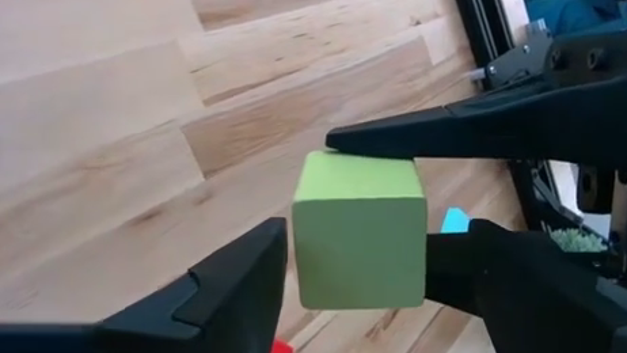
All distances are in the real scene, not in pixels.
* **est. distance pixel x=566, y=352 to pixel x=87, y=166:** 24.7 centimetres
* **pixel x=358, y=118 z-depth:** 37.9 centimetres
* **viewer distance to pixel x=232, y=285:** 7.1 centimetres
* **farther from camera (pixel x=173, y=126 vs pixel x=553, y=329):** Pixel x=173, y=126
